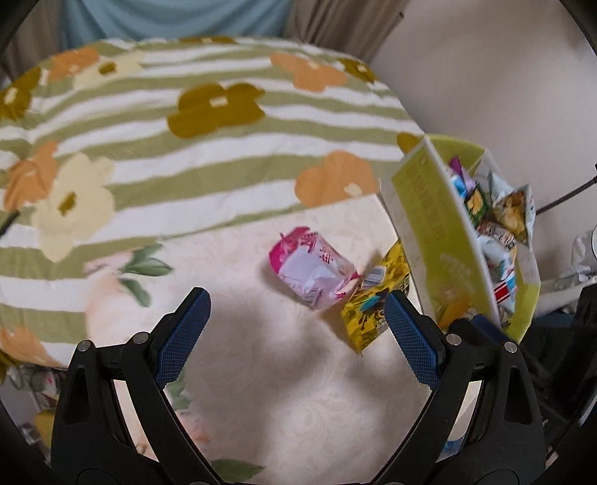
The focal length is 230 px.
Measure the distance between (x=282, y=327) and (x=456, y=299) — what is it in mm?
215

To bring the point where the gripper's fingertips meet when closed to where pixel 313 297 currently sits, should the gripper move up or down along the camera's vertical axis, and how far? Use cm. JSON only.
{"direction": "down", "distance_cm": 2.9}

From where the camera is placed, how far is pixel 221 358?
0.198 m

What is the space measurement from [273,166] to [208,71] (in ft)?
1.444

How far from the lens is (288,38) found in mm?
884

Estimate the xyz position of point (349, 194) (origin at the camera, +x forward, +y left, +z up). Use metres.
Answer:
(0.584, -0.135, 0.092)

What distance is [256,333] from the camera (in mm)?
220

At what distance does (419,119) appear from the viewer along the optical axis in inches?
37.32

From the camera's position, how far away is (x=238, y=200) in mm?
475

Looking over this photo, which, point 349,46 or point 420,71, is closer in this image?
point 420,71

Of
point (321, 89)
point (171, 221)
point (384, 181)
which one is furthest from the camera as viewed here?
point (321, 89)

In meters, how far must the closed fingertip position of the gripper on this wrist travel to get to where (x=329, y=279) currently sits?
0.084

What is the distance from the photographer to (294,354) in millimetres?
222

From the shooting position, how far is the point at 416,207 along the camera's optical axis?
0.920 ft

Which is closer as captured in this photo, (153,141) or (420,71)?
(153,141)

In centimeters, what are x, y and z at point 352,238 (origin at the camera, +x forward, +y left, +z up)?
(30.5, -7.4, -1.2)

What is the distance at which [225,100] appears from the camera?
0.555 meters

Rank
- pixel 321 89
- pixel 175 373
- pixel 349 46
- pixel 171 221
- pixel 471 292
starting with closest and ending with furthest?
1. pixel 175 373
2. pixel 471 292
3. pixel 171 221
4. pixel 321 89
5. pixel 349 46

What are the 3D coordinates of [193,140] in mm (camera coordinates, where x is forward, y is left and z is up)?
(487, 253, 215)

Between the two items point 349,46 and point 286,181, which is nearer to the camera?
point 286,181

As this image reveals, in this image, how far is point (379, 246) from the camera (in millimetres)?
311

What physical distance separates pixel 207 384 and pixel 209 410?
0.032 metres

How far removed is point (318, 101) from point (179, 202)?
1.839ft

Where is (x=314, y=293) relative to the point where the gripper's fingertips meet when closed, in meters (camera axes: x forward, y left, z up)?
(0.073, -0.016, -0.023)

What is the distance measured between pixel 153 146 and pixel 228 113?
217 mm

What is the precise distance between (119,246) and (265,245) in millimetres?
325

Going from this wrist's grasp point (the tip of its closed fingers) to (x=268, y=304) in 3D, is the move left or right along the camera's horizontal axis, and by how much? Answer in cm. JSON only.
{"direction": "left", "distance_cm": 3.1}
